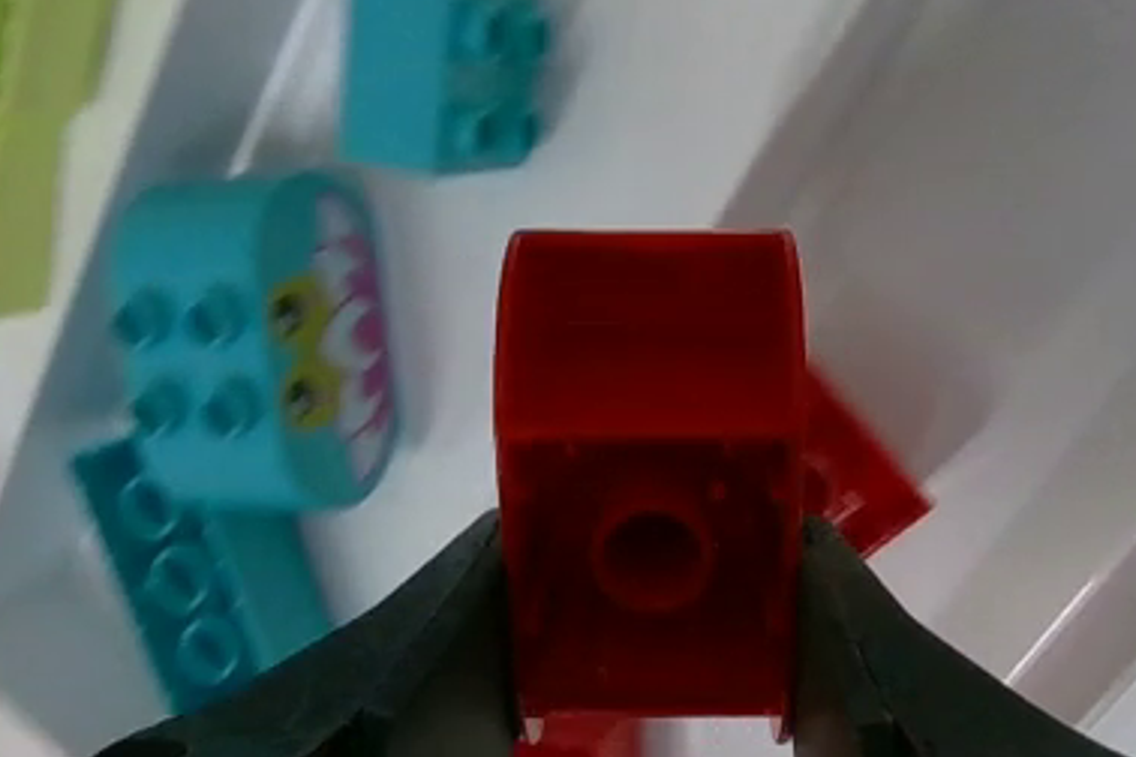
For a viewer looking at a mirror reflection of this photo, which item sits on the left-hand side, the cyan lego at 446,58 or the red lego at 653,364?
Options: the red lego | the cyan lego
the red lego
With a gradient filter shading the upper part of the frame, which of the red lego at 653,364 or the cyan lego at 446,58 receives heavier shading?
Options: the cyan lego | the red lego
the cyan lego
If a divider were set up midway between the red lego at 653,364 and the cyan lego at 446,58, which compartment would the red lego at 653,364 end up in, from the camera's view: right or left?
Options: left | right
right
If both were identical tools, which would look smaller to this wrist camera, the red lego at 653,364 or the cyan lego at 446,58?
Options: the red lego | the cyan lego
the cyan lego
